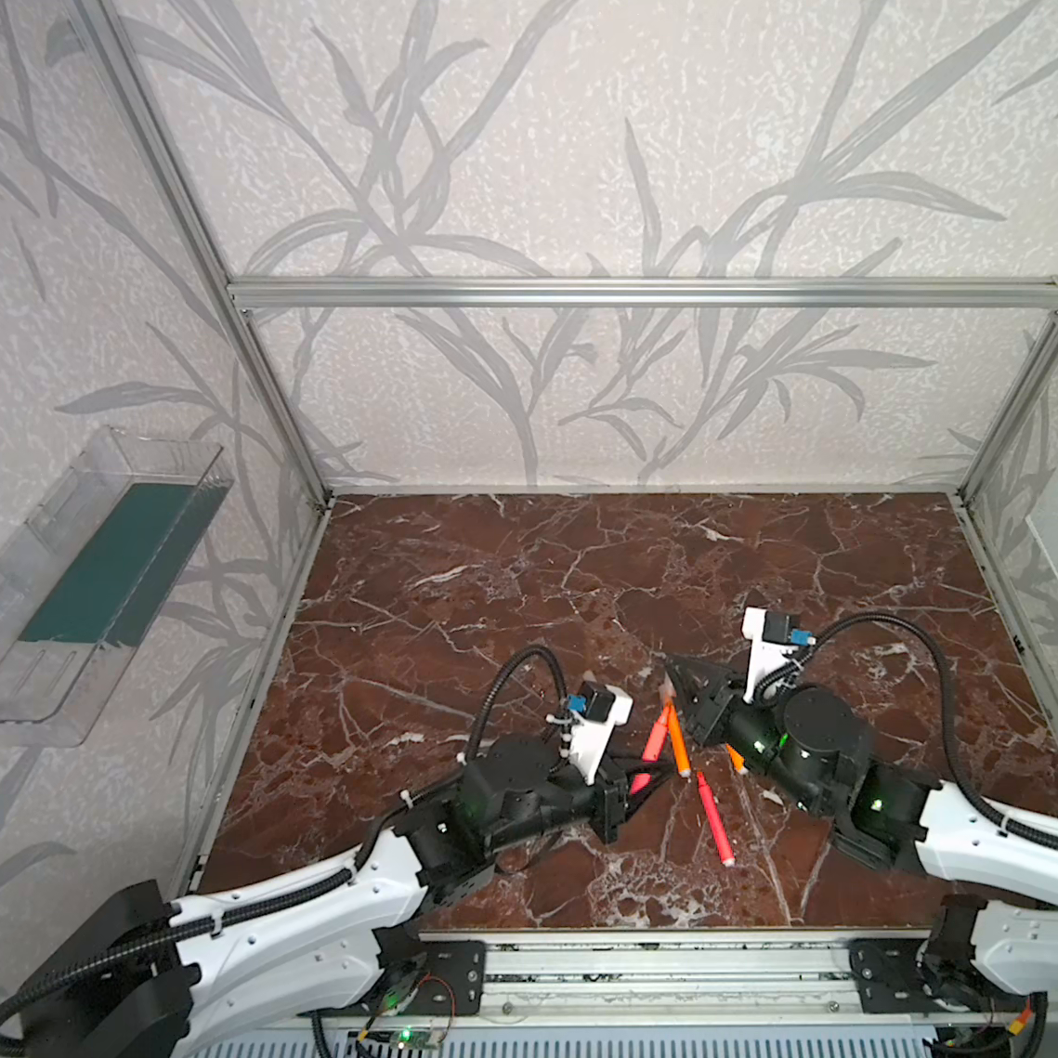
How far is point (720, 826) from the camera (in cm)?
85.5
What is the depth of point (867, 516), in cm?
121.0
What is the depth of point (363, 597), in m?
1.091
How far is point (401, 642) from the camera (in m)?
1.039
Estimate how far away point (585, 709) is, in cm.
66.1
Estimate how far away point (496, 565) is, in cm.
113.3
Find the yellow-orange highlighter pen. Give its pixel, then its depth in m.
(682, 759), 0.907 m
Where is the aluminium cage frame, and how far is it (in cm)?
(314, 478), 122.6 cm
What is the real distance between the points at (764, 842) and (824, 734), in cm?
37.0
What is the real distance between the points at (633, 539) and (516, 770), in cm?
63.1
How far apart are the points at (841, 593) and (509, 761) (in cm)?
69.1
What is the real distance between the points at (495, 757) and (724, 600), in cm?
57.7
